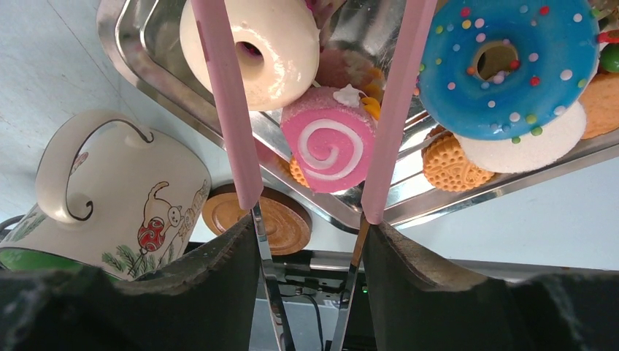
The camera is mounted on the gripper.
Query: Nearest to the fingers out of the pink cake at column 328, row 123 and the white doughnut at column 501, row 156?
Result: The pink cake.
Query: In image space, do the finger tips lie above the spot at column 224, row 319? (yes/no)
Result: Yes.
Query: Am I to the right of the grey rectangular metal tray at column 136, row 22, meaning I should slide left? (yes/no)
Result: Yes.
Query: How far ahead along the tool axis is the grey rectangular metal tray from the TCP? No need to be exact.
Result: 10 cm.
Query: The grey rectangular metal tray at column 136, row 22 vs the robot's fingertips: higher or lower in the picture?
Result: Higher.
